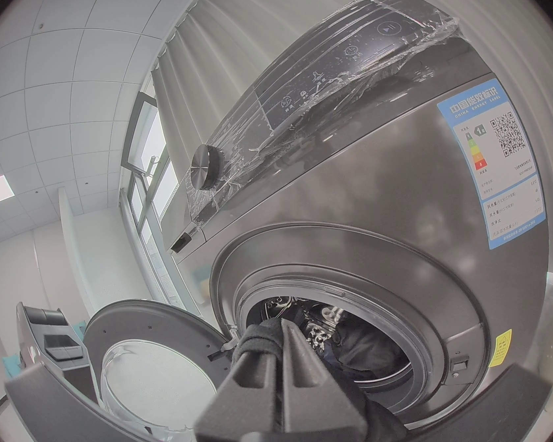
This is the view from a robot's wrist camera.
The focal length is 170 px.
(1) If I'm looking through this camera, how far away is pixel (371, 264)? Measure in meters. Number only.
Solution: 0.137
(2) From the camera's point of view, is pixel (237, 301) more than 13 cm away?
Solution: Yes
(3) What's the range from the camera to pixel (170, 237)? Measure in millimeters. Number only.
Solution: 349
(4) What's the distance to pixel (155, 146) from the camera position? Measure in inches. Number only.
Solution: 72.5
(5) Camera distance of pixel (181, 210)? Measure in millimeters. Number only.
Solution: 292
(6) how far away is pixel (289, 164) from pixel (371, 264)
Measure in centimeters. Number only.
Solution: 11.6
